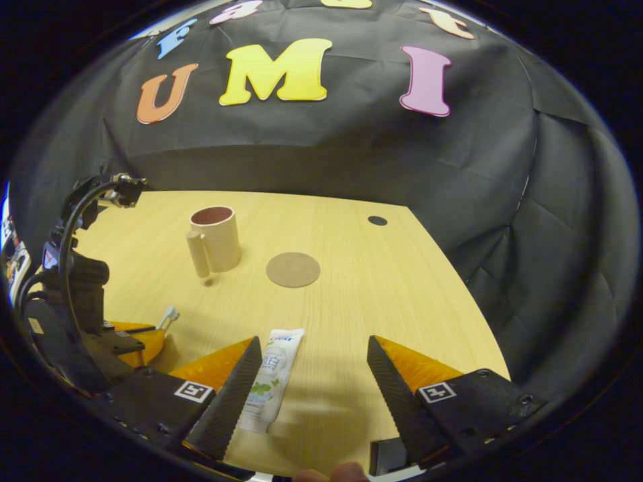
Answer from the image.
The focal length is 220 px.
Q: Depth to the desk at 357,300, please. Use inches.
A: It's 12.4 in away.
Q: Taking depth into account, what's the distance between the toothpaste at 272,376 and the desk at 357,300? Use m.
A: That's roughly 0.180 m.
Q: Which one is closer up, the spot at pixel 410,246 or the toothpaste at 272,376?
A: The toothpaste at 272,376 is nearer the lens.
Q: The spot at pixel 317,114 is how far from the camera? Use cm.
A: It's 53.0 cm away.
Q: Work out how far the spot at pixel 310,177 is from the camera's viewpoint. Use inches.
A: Approximately 25.4 in.
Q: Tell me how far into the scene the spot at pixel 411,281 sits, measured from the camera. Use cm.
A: Looks like 36.8 cm.
